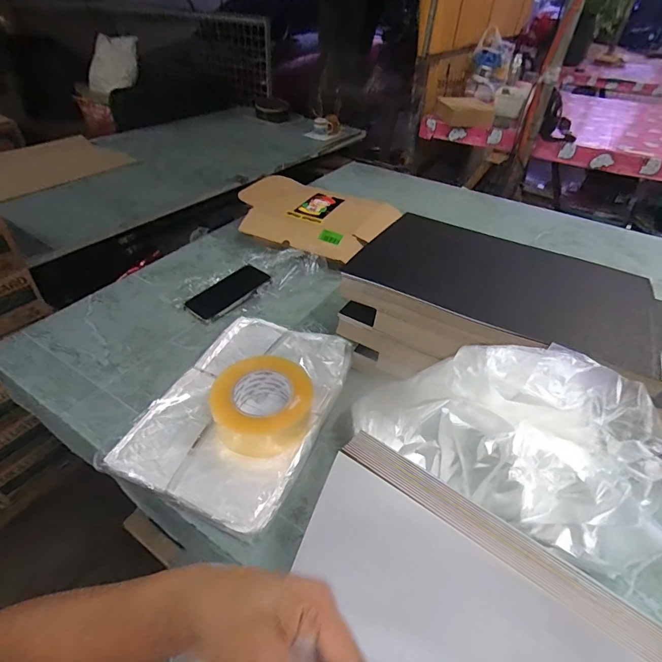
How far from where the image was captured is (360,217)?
0.940m

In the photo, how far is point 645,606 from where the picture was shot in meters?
0.417

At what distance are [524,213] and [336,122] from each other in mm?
1572

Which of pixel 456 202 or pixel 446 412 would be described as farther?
pixel 456 202

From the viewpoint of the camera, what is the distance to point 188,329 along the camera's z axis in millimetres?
741

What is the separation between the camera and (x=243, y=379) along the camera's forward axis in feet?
1.811

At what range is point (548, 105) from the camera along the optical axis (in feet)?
6.023

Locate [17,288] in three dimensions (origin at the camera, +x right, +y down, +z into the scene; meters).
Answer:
(-0.844, -0.114, 1.069)

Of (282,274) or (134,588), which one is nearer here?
(134,588)

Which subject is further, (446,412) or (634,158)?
(634,158)

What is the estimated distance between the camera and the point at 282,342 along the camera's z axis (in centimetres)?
67.8

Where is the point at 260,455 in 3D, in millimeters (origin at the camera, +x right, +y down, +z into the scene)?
(-92, 161, 514)

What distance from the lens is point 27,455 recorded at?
128.9 cm

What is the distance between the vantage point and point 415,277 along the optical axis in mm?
774

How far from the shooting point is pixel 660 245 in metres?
1.058

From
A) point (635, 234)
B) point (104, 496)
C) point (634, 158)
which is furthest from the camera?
point (634, 158)

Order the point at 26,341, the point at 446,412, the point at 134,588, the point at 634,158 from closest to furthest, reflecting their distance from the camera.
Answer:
the point at 134,588, the point at 446,412, the point at 26,341, the point at 634,158

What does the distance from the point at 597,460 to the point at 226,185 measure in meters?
1.660

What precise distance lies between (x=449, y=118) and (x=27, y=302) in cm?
204.5

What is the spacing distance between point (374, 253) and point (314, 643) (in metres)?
0.642

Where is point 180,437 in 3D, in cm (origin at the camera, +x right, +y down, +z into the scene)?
(-20.0, 14.1, 52.9)

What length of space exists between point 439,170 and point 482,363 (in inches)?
91.47

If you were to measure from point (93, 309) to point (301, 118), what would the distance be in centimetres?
215.3
